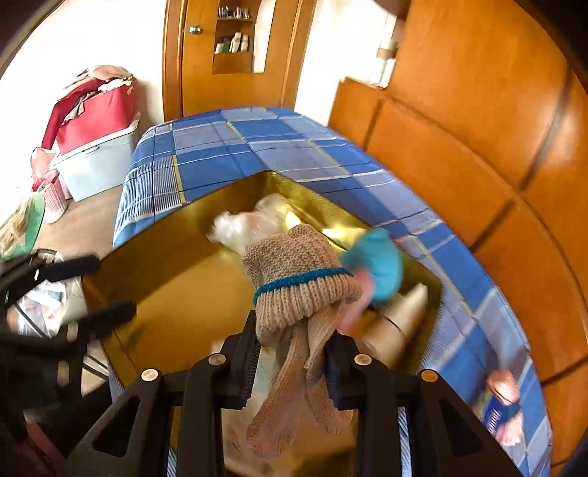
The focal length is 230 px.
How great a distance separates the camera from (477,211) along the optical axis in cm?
32.0

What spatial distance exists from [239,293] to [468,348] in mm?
300

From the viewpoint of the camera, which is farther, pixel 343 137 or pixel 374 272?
pixel 343 137

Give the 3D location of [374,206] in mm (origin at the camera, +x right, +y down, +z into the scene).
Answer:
(147, -87, 362)

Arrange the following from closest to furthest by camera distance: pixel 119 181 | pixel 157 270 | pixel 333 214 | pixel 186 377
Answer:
1. pixel 186 377
2. pixel 157 270
3. pixel 333 214
4. pixel 119 181

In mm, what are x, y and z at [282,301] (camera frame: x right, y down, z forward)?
(-3, 19, 95)

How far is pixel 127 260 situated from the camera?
0.190m

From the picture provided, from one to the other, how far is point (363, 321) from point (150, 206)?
0.317 m

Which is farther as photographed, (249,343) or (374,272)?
(374,272)

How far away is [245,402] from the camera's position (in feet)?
0.212

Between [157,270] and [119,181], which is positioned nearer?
[157,270]

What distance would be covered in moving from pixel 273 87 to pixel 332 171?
150.1cm

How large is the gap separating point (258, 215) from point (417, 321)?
0.207m

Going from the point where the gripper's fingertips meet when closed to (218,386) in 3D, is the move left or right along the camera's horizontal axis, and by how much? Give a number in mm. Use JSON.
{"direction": "left", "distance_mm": 25}

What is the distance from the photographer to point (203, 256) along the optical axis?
246 mm

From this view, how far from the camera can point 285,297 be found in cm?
9.5

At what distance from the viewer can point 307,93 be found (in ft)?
4.554

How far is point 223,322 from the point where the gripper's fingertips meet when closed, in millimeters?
101

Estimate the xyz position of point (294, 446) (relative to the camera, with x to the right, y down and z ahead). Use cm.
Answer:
(0.4, 13.8, 12.1)

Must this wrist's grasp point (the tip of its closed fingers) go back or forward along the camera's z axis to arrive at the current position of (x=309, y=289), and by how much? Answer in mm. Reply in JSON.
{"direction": "back", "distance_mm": 34}

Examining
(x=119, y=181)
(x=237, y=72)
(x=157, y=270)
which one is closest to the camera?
(x=157, y=270)

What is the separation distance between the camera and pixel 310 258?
105 millimetres

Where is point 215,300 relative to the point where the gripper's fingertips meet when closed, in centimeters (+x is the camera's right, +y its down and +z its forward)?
(-7.5, 0.8, 8.7)

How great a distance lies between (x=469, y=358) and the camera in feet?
0.661

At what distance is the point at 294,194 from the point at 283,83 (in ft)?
5.428

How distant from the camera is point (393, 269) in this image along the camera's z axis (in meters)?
0.201

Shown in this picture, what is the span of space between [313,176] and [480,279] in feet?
1.183
